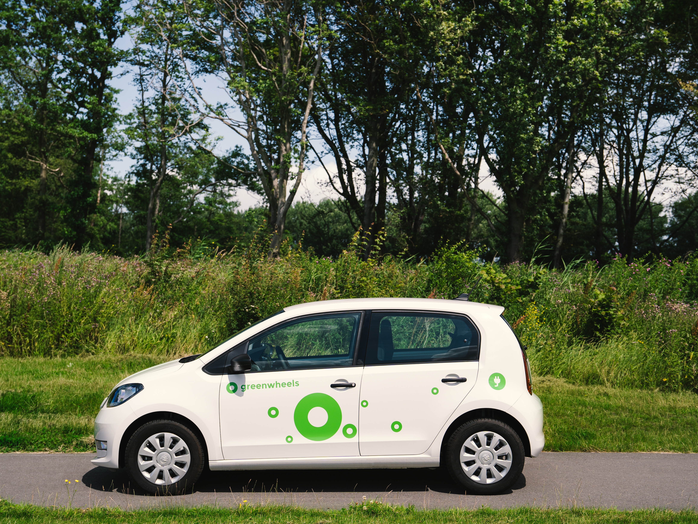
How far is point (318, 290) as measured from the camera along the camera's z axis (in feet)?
47.5

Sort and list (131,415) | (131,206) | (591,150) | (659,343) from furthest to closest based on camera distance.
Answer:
1. (131,206)
2. (591,150)
3. (659,343)
4. (131,415)

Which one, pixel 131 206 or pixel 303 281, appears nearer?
pixel 303 281

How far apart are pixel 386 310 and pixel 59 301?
926 centimetres

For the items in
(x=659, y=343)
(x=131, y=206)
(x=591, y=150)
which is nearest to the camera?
(x=659, y=343)

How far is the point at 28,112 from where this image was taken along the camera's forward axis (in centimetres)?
4045

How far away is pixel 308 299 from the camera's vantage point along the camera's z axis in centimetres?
1394

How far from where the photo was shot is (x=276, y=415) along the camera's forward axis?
6076 mm

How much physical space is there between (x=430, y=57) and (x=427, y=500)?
25182mm

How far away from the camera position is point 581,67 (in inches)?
1017

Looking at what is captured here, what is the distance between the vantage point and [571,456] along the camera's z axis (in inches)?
306

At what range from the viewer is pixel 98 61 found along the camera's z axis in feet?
133

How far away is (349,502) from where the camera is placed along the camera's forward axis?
600 centimetres

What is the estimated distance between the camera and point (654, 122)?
3788cm

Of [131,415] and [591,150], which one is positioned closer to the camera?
[131,415]

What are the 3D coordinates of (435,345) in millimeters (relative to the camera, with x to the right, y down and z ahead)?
(806, 776, 6298)

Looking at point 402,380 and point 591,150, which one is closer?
point 402,380

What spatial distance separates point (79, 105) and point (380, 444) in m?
40.2

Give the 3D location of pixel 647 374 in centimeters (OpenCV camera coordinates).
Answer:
(528, 199, 1189)

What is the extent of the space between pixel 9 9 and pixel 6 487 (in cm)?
4290

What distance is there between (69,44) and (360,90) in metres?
18.7

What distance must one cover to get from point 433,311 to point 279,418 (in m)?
1.74

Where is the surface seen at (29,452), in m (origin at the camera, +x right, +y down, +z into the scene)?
(-3.62, 2.16, 7.65)
